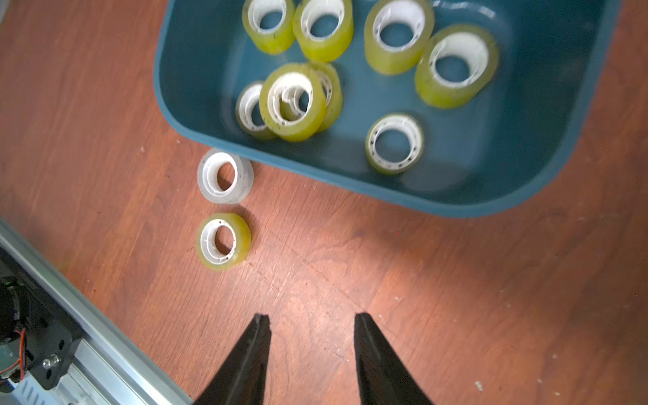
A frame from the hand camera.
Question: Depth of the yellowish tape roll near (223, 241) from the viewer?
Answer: 21.5 cm

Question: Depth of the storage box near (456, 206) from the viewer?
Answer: 11.0 cm

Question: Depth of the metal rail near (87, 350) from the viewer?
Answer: 24.6 cm

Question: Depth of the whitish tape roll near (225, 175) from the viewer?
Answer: 21.7 cm

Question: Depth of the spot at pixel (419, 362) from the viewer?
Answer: 17.1 cm

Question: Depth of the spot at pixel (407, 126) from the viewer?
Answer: 16.4 cm

